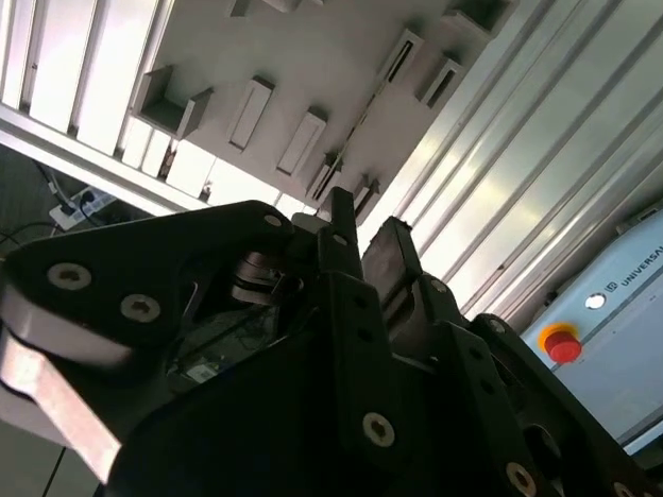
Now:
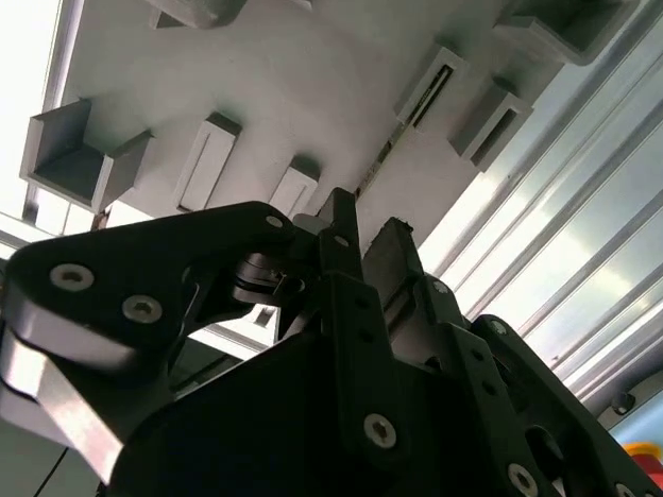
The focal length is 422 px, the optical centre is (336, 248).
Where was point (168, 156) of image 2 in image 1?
[223, 106]
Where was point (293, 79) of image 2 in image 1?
[310, 51]
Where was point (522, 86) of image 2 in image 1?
[462, 56]
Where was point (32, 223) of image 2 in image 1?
[119, 160]
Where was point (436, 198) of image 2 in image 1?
[407, 136]
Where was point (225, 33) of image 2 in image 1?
[266, 21]
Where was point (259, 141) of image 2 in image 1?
[286, 95]
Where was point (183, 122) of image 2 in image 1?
[234, 82]
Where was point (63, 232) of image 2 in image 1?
[141, 166]
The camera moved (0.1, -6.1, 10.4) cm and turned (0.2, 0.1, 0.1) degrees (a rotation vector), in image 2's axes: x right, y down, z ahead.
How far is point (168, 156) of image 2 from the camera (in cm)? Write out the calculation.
In image 1: (223, 106)
Lens distortion: small
Corrected for the turn = (223, 106) rotated by (-0.2, -0.1, -0.1) degrees = (222, 108)
Parallax in x = 222 - 168 = 54 px
Pixels from centre = 222 - 336 = -114 px
Depth = (focal length · move right - pixels from centre · move ahead) / parallax = (422 · 0.1 - (-114) · 10.4) / 54 = (42.2 - (-1185.6)) / 54 = 1227.8 / 54 = 22.7 cm
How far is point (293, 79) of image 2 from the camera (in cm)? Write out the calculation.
In image 1: (310, 51)
Lens distortion: small
Corrected for the turn = (310, 51) rotated by (-0.2, -0.1, -0.1) degrees = (309, 53)
Parallax in y = 53 - 79 = -26 px
Pixels from centre = 53 - 248 = -195 px
Depth = (focal length · move down - pixels from centre · move ahead) / parallax = (422 · (-6.1) - (-195) · 10.4) / (-26) = (-2574.2 - (-2028)) / (-26) = -546.2 / (-26) = 21.0 cm
